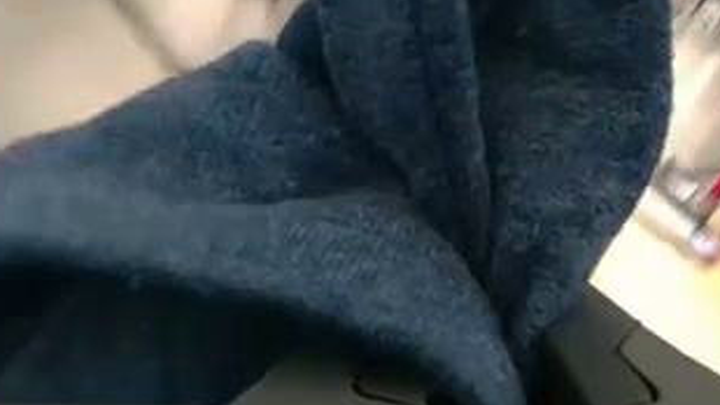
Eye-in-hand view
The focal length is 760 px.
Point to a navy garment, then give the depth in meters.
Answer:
(499, 331), 0.078 metres
